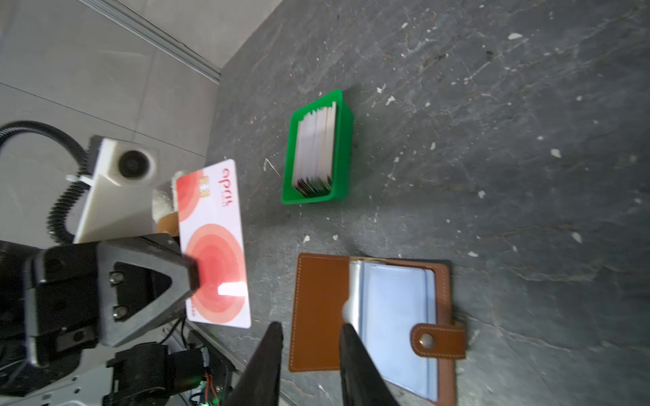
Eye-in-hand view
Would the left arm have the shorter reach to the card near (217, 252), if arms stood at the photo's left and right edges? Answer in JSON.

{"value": "yes"}

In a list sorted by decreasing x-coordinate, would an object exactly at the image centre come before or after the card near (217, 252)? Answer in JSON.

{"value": "before"}

